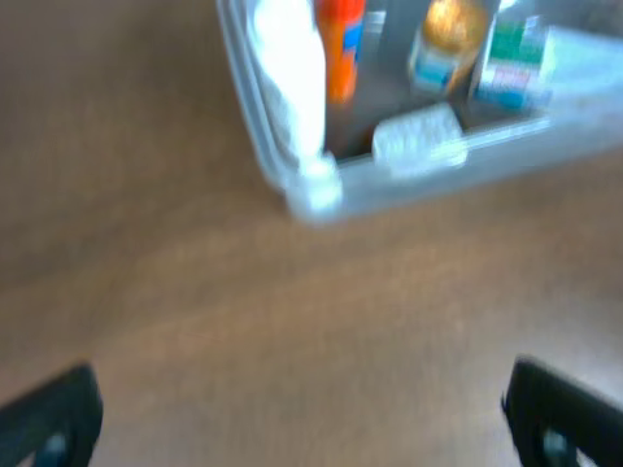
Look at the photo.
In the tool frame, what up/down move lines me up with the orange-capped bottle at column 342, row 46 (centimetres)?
6.3 centimetres up
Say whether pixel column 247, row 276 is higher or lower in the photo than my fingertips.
Higher
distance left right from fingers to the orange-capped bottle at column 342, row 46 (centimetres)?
2.1 centimetres right
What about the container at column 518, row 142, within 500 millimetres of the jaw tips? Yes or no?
Yes
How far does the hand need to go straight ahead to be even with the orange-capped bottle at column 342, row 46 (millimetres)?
206 millimetres
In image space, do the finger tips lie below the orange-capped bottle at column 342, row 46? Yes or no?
Yes
